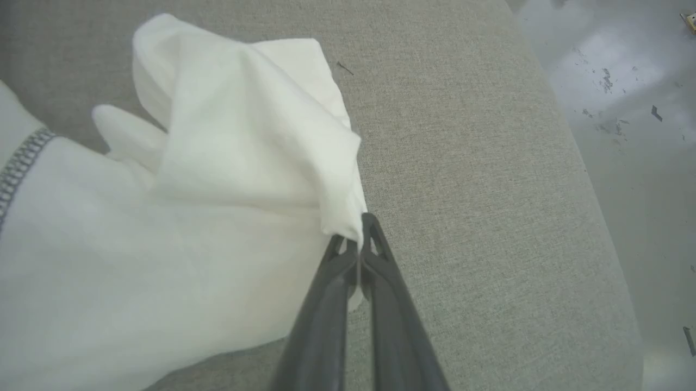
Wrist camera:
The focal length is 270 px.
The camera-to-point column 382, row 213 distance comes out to 0.175 meters.
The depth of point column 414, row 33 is 0.230 meters.
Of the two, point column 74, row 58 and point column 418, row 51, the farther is point column 418, row 51.
